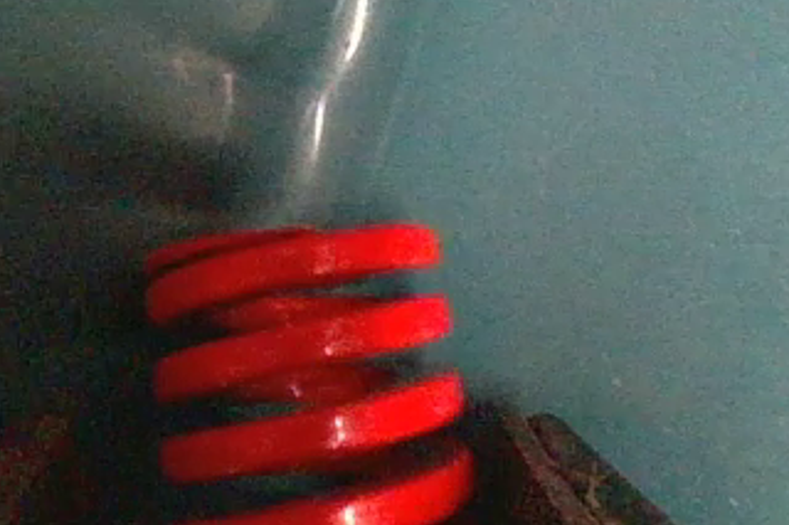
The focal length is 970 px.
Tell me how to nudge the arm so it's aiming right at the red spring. Right by 0.6 cm, then up by 1.8 cm.
